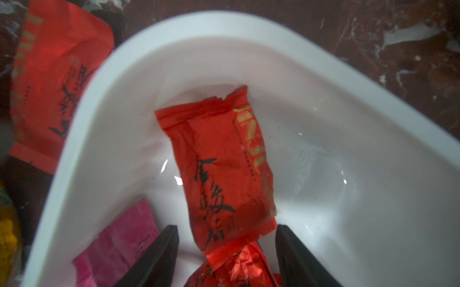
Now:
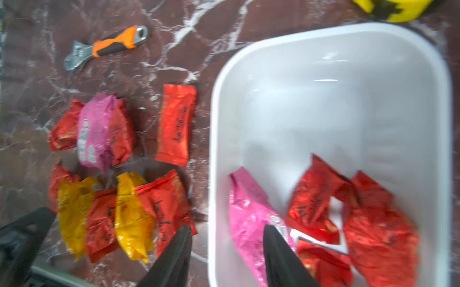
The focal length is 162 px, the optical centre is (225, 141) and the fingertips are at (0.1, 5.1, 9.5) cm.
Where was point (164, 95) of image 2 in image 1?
[32, 14]
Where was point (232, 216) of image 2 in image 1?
out of view
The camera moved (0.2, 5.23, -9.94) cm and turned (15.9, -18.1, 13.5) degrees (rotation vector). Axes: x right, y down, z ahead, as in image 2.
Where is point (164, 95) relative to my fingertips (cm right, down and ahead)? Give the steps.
In image 1: (32, 14)
Lens distortion: small
Without the rotation = (32, 14) rotated by (-15.9, 18.1, -13.5) degrees = (125, 121)
Shift in x = 125 - 164 = -39 px
Pixels from centre = 125 - 225 = -100 px
Depth = (focal length × move right - pixels from centre × move ahead) / shift = (162 × 0.2 - (-100) × (-9.94)) / (-39) = (32.4 - 994) / (-39) = -961.6 / (-39) = 24.7 cm
Right of the camera ≈ -9.3 cm
Down from the camera ≈ -6.6 cm
From the fingertips = (right, down, depth) - fingertips = (-9.3, -6.6, 24.7) - (0.1, 5.1, 9.5) = (-9.4, -11.7, 15.2) cm
Is that point where the fingertips would close? no
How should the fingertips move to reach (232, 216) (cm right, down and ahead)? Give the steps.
In image 1: out of view, so can't triangulate
Depth ≈ 16.6 cm
Right of the camera ≈ 0.7 cm
Down from the camera ≈ 7.2 cm
From the fingertips = (right, down, depth) - fingertips = (0.7, 7.2, 16.6) - (0.1, 5.1, 9.5) = (0.6, 2.1, 7.1) cm
Is that point where the fingertips would close? no
